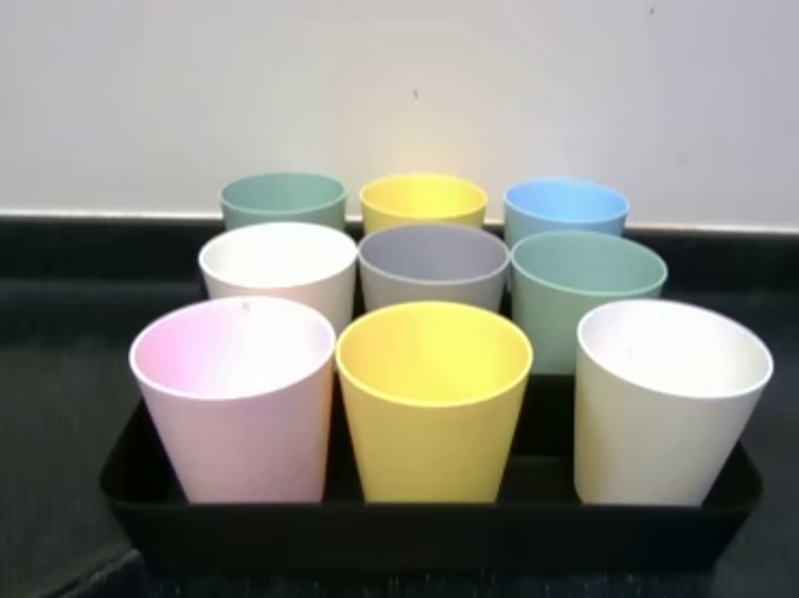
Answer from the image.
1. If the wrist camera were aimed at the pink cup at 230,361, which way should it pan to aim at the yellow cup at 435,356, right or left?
right
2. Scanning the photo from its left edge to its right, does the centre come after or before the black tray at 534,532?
before
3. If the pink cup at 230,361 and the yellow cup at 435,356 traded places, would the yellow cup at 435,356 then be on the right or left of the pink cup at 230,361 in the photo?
left
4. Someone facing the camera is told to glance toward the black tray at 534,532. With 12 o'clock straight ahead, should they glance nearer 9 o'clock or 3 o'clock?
9 o'clock
